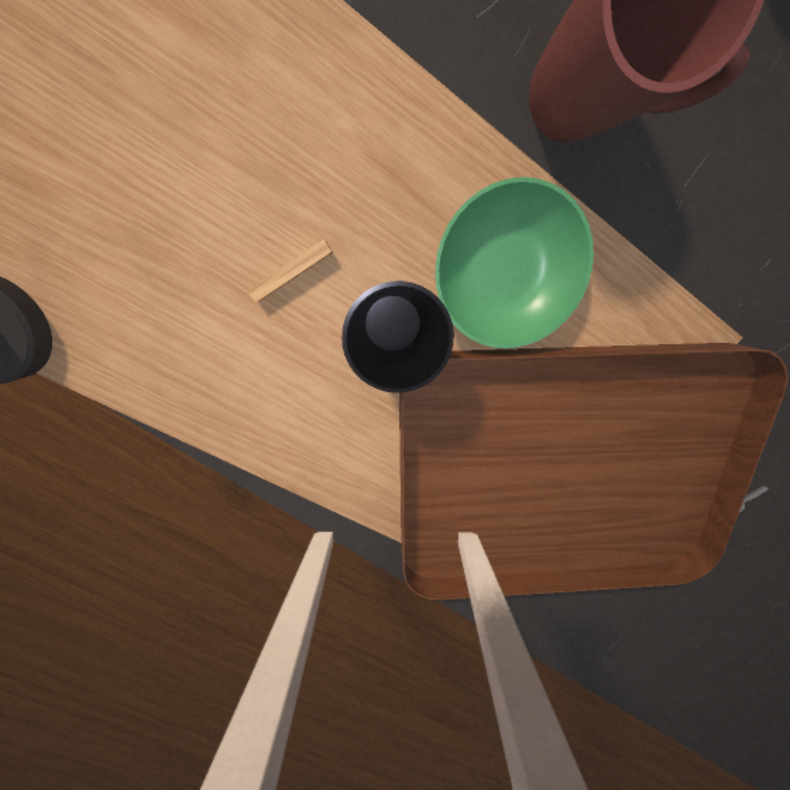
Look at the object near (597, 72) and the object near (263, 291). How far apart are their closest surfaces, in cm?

17.8

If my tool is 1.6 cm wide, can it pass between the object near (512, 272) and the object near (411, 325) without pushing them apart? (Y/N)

N

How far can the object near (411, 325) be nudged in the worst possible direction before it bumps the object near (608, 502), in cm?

1.0

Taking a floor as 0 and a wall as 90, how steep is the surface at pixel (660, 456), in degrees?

0

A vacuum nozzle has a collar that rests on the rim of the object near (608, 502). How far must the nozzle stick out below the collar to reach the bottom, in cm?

2.7

